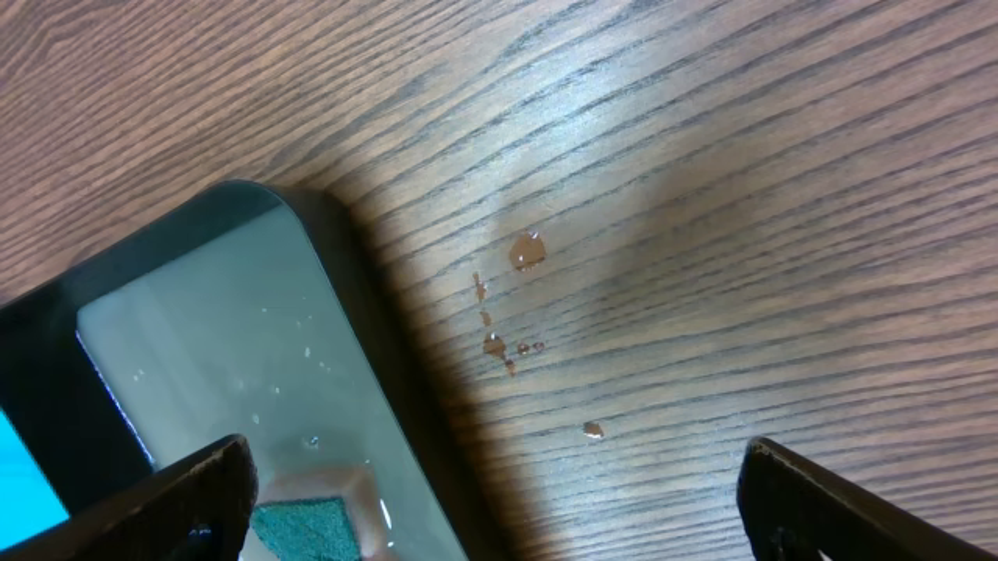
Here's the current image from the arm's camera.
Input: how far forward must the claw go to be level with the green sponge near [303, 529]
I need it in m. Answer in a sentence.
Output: The green sponge near [303, 529] lies ahead of the gripper tips, along the gripper axis, by 0.082 m.
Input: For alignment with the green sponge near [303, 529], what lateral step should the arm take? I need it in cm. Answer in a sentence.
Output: Seen from the wrist camera, the green sponge near [303, 529] is offset from the fingertips by 8.4 cm left.
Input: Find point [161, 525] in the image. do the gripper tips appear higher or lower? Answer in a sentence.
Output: The gripper tips are higher in the image.
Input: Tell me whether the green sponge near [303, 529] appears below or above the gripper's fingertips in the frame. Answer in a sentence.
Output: In the frame, the green sponge near [303, 529] is below the gripper's fingertips.
